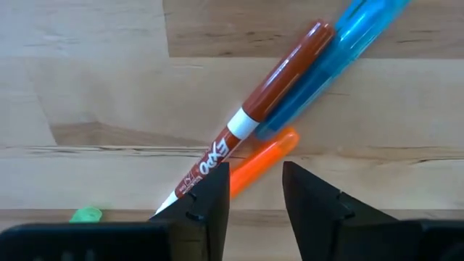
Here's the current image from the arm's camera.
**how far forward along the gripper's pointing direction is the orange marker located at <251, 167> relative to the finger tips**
1.4 cm

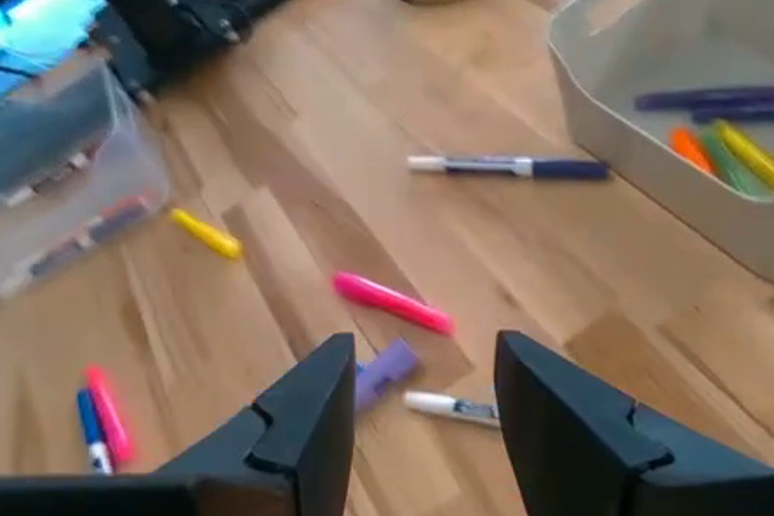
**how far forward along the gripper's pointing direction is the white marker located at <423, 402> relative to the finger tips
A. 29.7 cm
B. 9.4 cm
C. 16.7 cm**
C. 16.7 cm

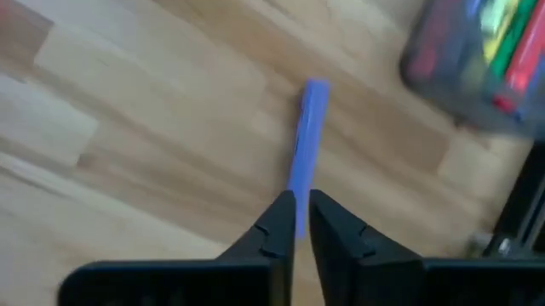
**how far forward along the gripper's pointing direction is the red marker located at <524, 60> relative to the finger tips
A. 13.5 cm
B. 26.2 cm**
A. 13.5 cm

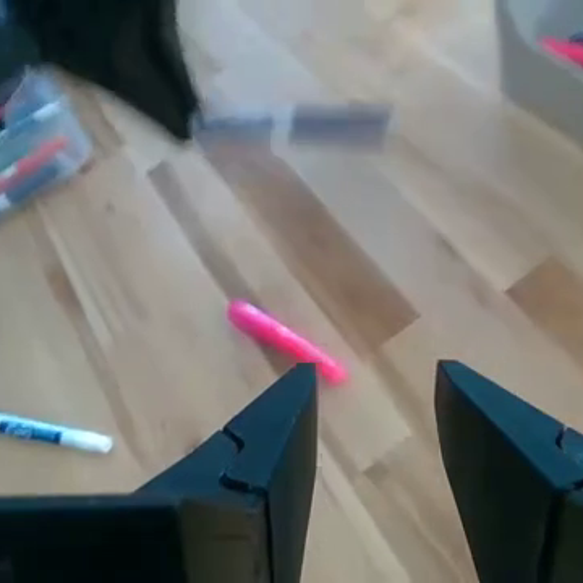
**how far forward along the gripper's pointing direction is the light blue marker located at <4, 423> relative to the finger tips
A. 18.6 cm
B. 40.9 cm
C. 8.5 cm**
A. 18.6 cm

